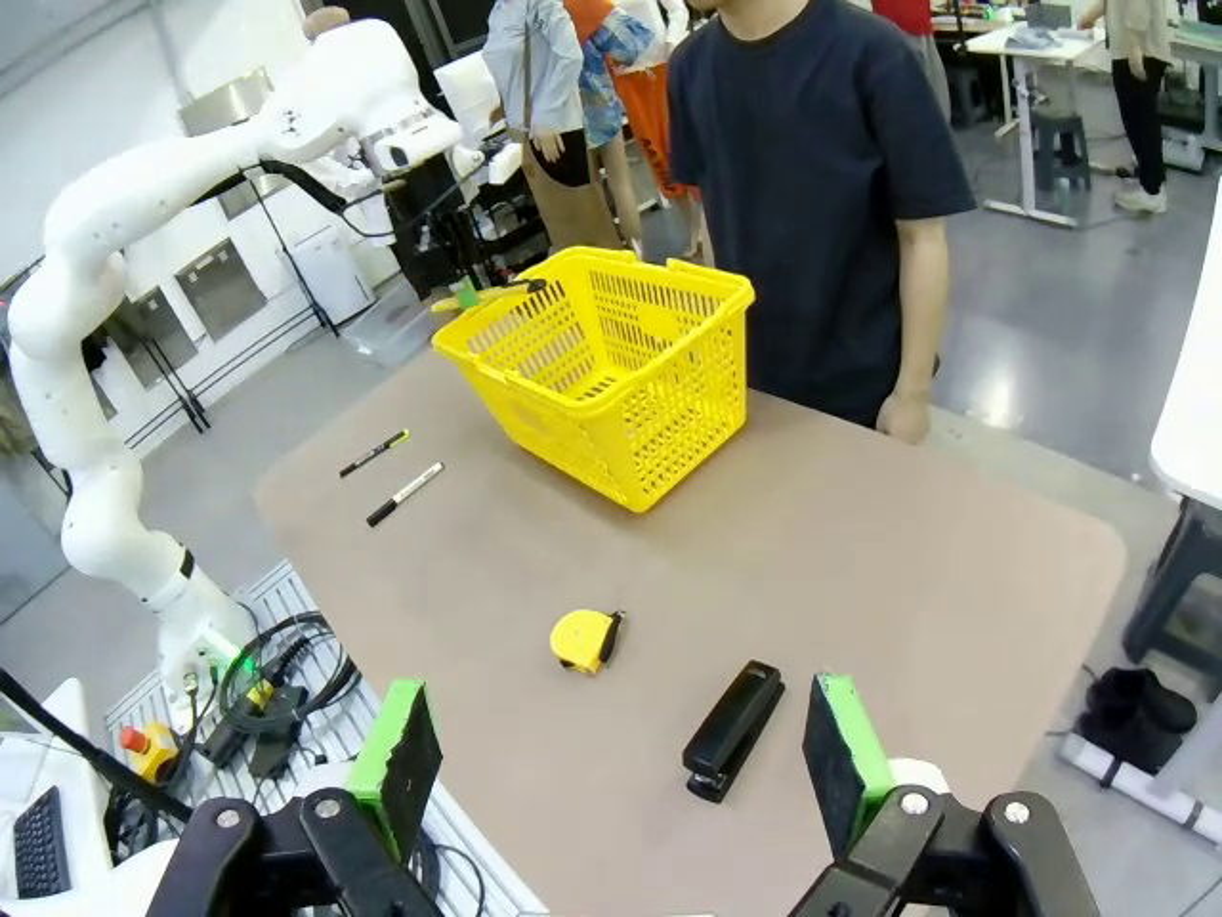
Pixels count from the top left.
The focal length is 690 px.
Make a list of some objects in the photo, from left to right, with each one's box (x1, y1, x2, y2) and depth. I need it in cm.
- white table: [0, 678, 113, 917], 79.8 cm
- red emergency stop button: [120, 726, 151, 755], 80.6 cm
- yellow plastic basket: [433, 248, 754, 512], 99.3 cm
- yellow tape measure: [550, 609, 626, 674], 64.5 cm
- black stapler: [684, 661, 785, 802], 49.6 cm
- black stool: [945, 65, 989, 126], 378.8 cm
- white table: [966, 23, 1102, 227], 212.5 cm
- black stool: [1031, 109, 1092, 191], 273.7 cm
- black shoe: [1075, 707, 1182, 776], 105.5 cm
- black shoe: [1086, 669, 1197, 736], 112.6 cm
- black stool: [1123, 499, 1222, 678], 100.9 cm
- white table: [1151, 195, 1222, 797], 59.8 cm

